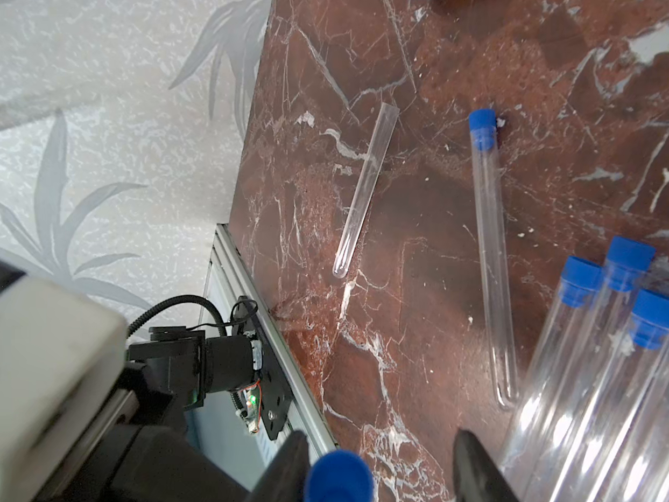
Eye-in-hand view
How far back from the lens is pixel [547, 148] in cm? 18.1 centimeters
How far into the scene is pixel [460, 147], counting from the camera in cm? 23.1 centimeters
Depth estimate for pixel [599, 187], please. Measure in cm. 15.8 centimeters
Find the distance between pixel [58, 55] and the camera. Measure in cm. 54.0 centimeters
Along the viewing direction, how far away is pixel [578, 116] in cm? 16.7 centimeters
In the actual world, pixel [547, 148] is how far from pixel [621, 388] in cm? 11.3 centimeters
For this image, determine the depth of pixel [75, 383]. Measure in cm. 7.2 centimeters
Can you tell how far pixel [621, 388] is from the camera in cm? 14.6 centimeters
